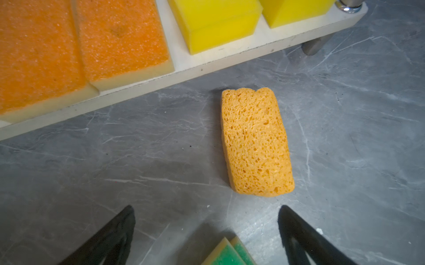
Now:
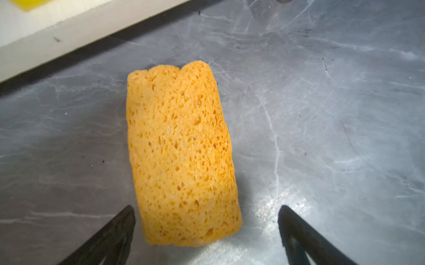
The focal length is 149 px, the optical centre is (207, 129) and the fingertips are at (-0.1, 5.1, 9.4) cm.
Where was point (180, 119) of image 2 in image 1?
[256, 120]
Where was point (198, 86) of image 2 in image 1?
[266, 102]
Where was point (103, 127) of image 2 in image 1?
[191, 123]
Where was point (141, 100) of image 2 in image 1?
[231, 107]
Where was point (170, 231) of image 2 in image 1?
[252, 186]
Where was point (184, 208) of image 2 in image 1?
[260, 173]
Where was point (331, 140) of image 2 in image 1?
[343, 146]
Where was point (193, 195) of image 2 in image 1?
[265, 166]
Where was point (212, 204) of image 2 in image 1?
[277, 173]
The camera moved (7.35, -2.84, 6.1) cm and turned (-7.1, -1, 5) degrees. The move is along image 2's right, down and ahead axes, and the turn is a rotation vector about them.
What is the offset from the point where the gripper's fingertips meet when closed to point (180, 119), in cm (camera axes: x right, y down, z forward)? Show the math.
Match in image 1: (256, 120)
Lens distortion: small
Corrected for the turn = (256, 120) rotated by (7.1, 1, -5) degrees = (258, 97)
Parallax in x = 258 − 180 = 78 px
Pixels from centre = 258 − 207 = 51 px
Depth = (focal length × move right − pixels from centre × move ahead) / parallax = (149 × 7.35 − 51 × 6.1) / 78 = (1095.15 − 311.1) / 78 = 784.05 / 78 = 10.1 cm
Right of the camera = (x − centre x) × depth / focal length = (180 − 207) × 10.1 / 149 = -1.8 cm
Down from the camera = (y − centre y) × depth / focal length = (119 − 129) × 10.1 / 149 = -0.7 cm
From the fingertips = (right, down, depth) − fingertips = (-1.8, -0.7, 10.1) − (-0.1, 5.1, 9.4) = (-1.7, -5.8, 0.7) cm
Between the fingers? no
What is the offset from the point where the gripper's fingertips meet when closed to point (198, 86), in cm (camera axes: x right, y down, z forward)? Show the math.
Match in image 1: (266, 102)
Lens distortion: small
Corrected for the turn = (266, 102) rotated by (7.1, 1, -5) degrees = (268, 77)
Parallax in x = 268 − 198 = 70 px
Pixels from centre = 268 − 207 = 61 px
Depth = (focal length × move right − pixels from centre × move ahead) / parallax = (149 × 7.35 − 61 × 6.1) / 70 = (1095.15 − 372.1) / 70 = 723.05 / 70 = 10.3 cm
Right of the camera ≈ -0.6 cm
Down from the camera ≈ -2.8 cm
From the fingertips = (right, down, depth) − fingertips = (-0.6, -2.8, 10.3) − (-0.1, 5.1, 9.4) = (-0.5, -7.9, 0.9) cm
Between the fingers? no
